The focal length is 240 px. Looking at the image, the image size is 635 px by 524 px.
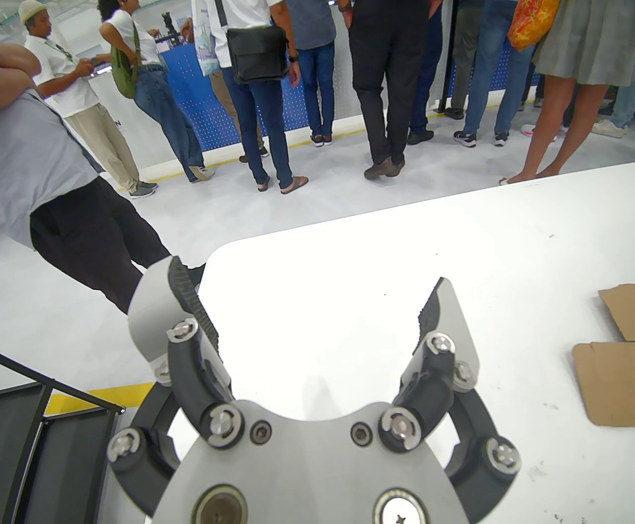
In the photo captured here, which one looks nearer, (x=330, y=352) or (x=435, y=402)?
(x=435, y=402)

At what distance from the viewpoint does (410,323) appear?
0.962 ft

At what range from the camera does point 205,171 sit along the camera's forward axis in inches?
95.26

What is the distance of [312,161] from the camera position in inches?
87.48

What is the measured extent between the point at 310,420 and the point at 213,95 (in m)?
2.970

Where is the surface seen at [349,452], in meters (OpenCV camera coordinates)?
(0.009, 0.044, 0.055)

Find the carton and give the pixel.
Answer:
(603, 392)

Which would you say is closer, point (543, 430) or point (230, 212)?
point (543, 430)

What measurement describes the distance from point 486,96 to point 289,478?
245.0 centimetres

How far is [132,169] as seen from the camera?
2.352 meters

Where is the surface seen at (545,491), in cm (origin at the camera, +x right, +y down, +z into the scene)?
(19.8, 18.7, 16.7)

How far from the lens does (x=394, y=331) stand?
29.0cm

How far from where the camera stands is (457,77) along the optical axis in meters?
2.067

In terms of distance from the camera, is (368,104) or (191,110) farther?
(191,110)

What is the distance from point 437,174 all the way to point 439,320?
6.510 ft

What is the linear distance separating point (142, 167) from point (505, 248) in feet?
11.940

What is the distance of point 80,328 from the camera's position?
1.372 metres

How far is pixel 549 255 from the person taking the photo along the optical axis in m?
0.318
